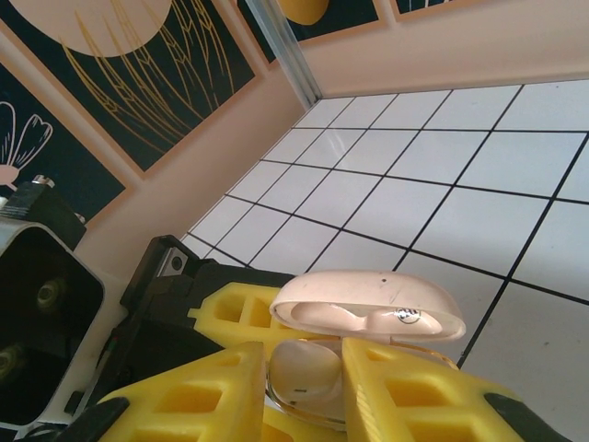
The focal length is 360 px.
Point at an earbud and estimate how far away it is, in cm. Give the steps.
Pixel: (306, 368)
Opposite edges: (305, 342), (305, 401)
Size in pixels = 401 - 342 = 59 px
Physical size ~ 1.4 cm
Depth = focal length * physical size / size in pixels = 360 * 1.4 / 59 = 8.5 cm
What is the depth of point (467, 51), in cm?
54.8
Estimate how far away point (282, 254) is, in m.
0.485
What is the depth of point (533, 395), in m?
0.245
